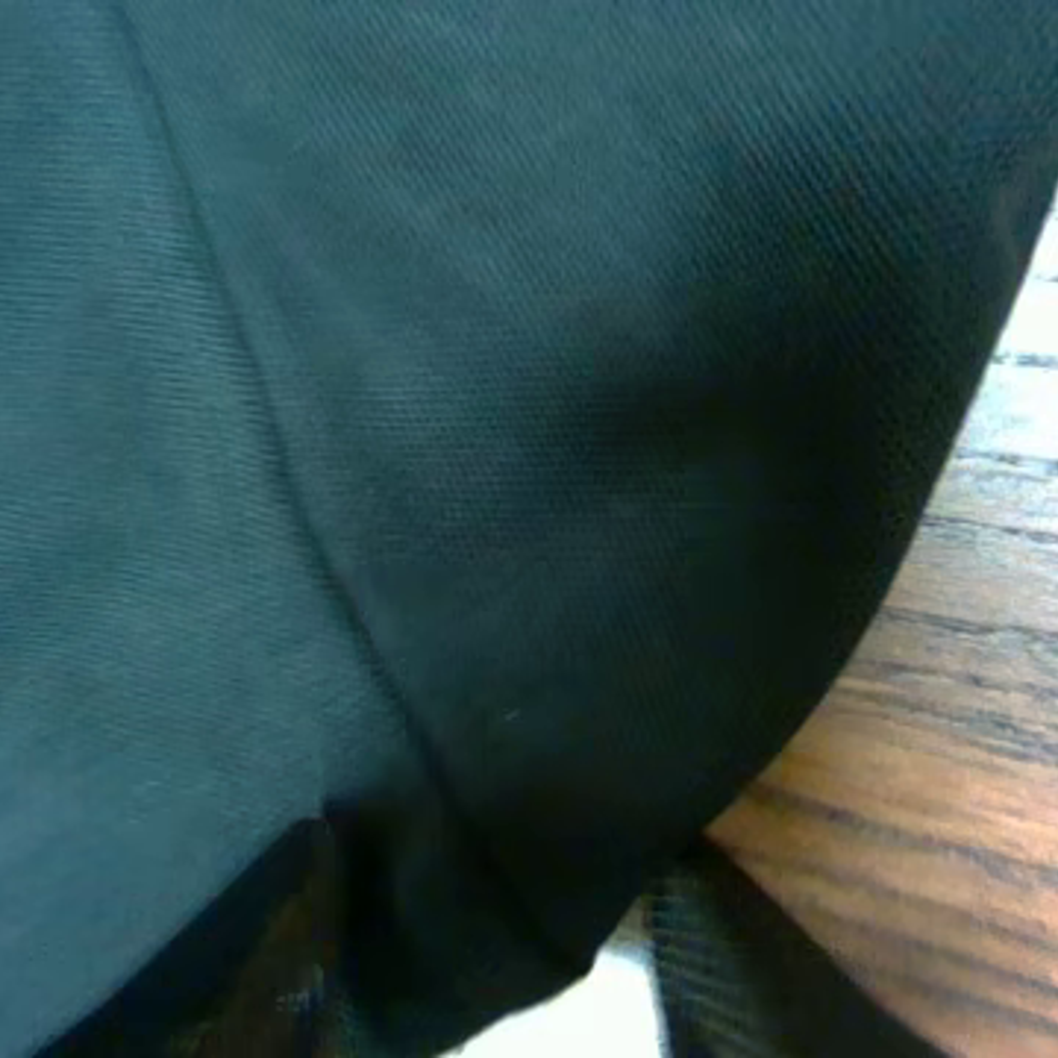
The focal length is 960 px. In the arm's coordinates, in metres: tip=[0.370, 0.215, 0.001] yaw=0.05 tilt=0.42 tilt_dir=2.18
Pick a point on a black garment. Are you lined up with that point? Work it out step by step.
Black garment: at (260, 398)
Going straight down, the gripper lands at: (500, 853)
Gap right in the picture ≈ -0.030 m
Gap up in the picture ≈ 0.048 m
Picture right, in the arm's axes = (cos(yaw), sin(yaw)) = (cos(0.05), sin(0.05)) = (0.999, 0.050)
Picture up, in the arm's axes = (-sin(yaw), cos(yaw)) = (-0.050, 0.999)
Move = gap right · picture right + gap up · picture up = -0.030 · (0.999, 0.050) + 0.048 · (-0.050, 0.999) = (-0.032, 0.046) m
Target = tip + move = (0.370, 0.215) + (-0.032, 0.046) = (0.338, 0.261) m
Distance to move = √((-0.032)² + 0.046²) = 0.056 m
Lined up (within 0.02 m)? 0.056 ≥ 0.02, so no
